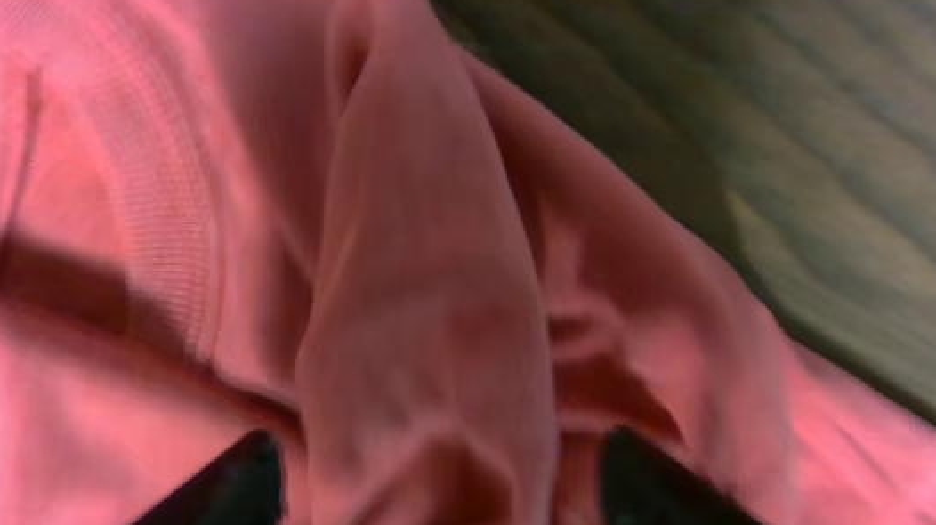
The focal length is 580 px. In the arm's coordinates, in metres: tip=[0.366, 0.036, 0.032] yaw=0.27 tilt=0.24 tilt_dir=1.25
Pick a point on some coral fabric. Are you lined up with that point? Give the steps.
Coral fabric: pixel (242, 223)
Going straight down, the gripper lands at: (429, 426)
Offset right in the image ≈ -0.035 m
Offset up in the image ≈ 0.032 m
Image right, in the arm's axes = (cos(yaw), sin(yaw)) = (cos(0.27), sin(0.27)) = (0.964, 0.267)
Image up, in the arm's axes = (-sin(yaw), cos(yaw)) = (-0.267, 0.964)
Move = offset right × image right + offset up × image up = -0.035 × (0.964, 0.267) + 0.032 × (-0.267, 0.964) = (-0.042, 0.022) m
New position = tip + move = (0.366, 0.036) + (-0.042, 0.022) = (0.324, 0.058) m
Distance to move = √((-0.042)² + 0.022²) = 0.047 m
Lined up (within 0.02 m)? 0.047 ≥ 0.02, so no
